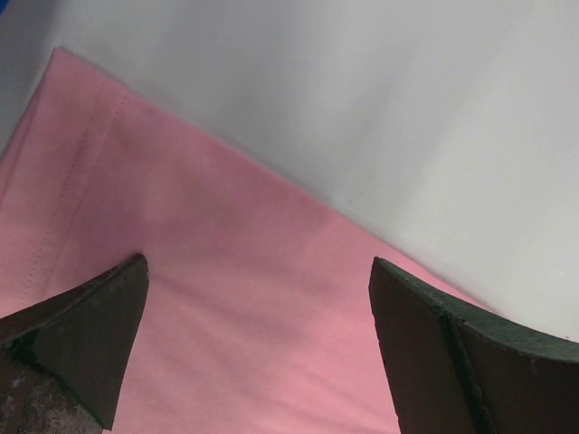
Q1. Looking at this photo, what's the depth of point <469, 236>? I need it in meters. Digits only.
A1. 0.221

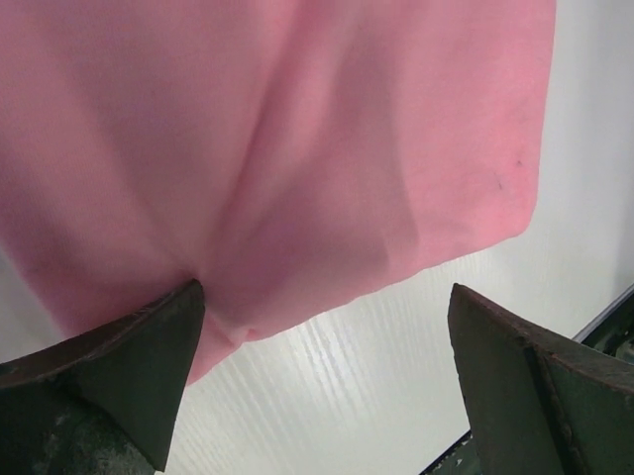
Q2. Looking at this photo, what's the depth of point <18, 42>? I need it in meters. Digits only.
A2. 0.101

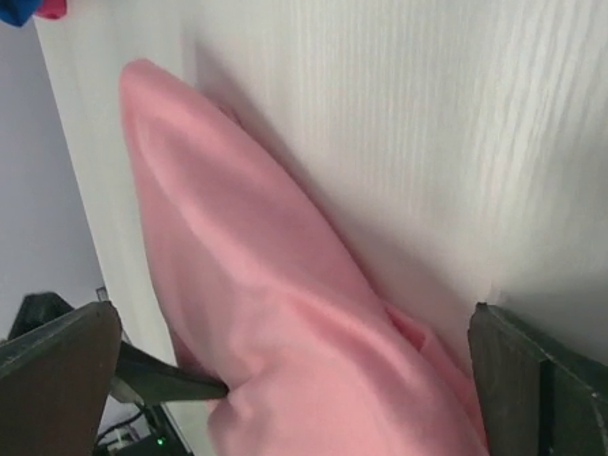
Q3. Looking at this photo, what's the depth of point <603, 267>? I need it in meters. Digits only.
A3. 0.116

